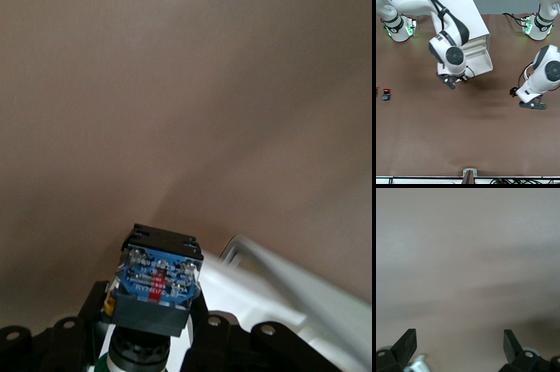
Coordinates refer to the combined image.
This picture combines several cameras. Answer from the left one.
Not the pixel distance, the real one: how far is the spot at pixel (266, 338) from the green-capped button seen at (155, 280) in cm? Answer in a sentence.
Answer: From the spot at pixel (266, 338) to the green-capped button seen at (155, 280) it is 4.9 cm.
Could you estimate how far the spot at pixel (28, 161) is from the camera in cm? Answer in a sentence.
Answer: From the look of it, the spot at pixel (28, 161) is 27.5 cm from the camera.
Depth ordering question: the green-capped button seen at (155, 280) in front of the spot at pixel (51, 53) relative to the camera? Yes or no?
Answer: yes
